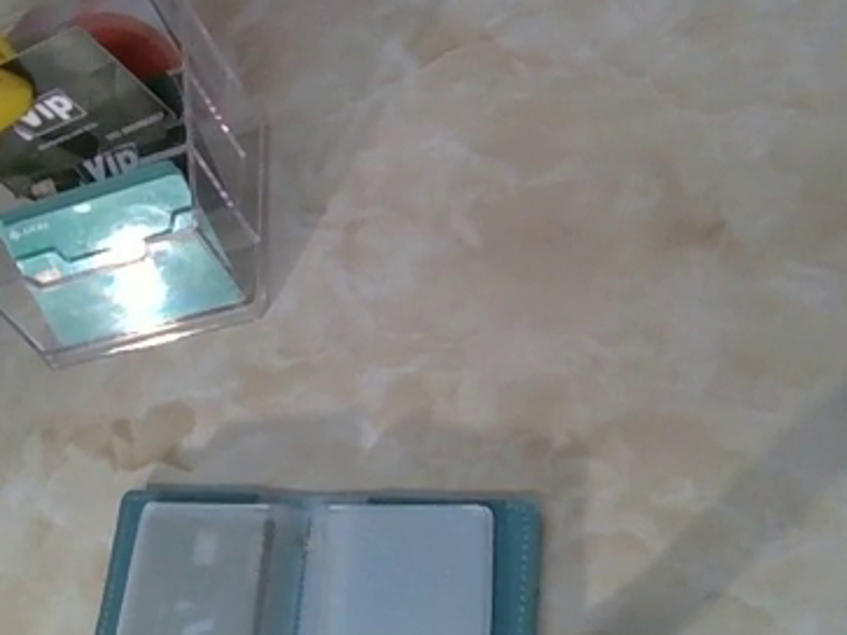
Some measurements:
If a curtain were drawn across the photo starting from the left edge, would the black card at (82, 99) be hidden before the centre is?
yes
Should the camera pan left to bring the black card at (82, 99) to the centre of the shot?
yes
